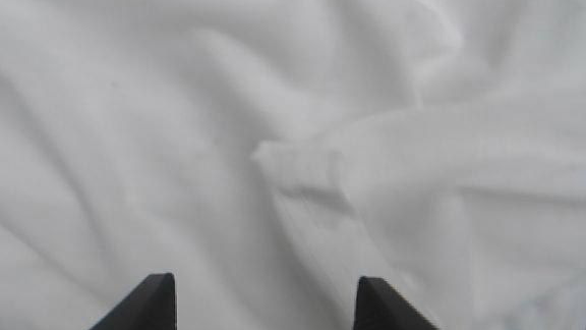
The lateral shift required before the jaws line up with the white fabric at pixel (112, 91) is 59 mm left.
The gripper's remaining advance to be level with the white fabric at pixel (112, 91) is 94 mm.
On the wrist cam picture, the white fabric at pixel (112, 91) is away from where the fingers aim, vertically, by 36 mm up.
